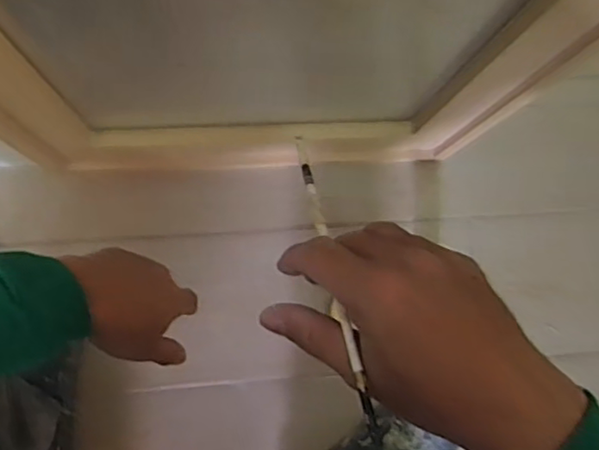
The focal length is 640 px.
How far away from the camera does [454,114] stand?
0.711 meters

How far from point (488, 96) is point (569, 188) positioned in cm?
41.1

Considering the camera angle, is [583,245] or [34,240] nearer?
[34,240]

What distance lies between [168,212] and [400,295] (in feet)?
1.967

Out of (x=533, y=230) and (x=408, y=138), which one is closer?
(x=408, y=138)

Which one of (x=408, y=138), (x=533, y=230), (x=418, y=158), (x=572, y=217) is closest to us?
(x=408, y=138)

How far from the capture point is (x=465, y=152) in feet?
3.825

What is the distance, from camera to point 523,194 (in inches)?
44.56

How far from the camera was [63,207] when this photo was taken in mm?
849

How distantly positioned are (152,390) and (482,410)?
61.1 centimetres

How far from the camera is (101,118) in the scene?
831mm

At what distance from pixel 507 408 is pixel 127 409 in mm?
633

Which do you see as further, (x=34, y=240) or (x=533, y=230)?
(x=533, y=230)

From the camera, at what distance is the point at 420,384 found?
297 mm

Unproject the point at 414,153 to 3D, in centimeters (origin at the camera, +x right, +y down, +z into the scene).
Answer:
(15.9, -9.9, 87.7)

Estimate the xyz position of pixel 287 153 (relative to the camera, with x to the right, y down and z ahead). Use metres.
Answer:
(-0.016, -0.096, 0.848)

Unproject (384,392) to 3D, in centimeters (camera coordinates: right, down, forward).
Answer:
(4.2, 8.2, 31.1)

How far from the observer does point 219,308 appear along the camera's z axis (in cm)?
83.9

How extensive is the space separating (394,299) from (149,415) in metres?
0.606

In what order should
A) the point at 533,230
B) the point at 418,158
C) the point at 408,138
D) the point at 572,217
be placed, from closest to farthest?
the point at 408,138, the point at 418,158, the point at 572,217, the point at 533,230

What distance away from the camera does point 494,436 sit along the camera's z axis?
0.947ft

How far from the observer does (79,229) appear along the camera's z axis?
85.6 cm

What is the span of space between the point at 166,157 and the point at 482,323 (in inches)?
24.75
